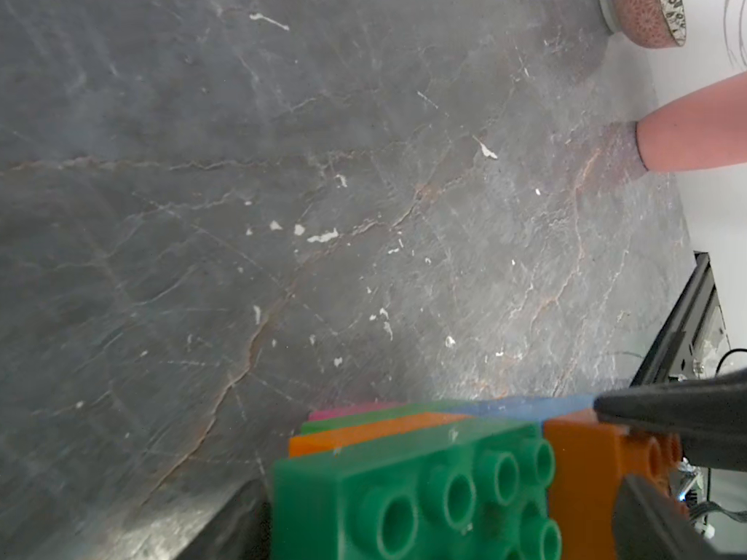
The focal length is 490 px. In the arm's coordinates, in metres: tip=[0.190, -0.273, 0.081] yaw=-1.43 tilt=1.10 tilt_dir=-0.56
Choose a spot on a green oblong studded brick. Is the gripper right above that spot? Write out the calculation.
Green oblong studded brick: at (413, 530)
Where the gripper would land: (441, 493)
Gap right in the picture: about -0.015 m
Gap up in the picture: about -0.003 m
Picture right, in the arm's axes = (cos(yaw), sin(yaw)) = (cos(-1.43), sin(-1.43)) = (0.140, -0.990)
Picture up, in the arm's axes = (-sin(yaw), cos(yaw)) = (0.990, 0.140)
Move = gap right * picture right + gap up * picture up = -0.015 * (0.140, -0.990) + (-0.003) * (0.990, 0.140) = (-0.005, 0.014) m
Target = tip + move = (0.190, -0.273) + (-0.005, 0.014) = (0.185, -0.259) m
Distance to move = sqrt((-0.005)^2 + 0.014^2) = 0.015 m
Lined up (within 0.02 m)? 0.015 < 0.02, so yes
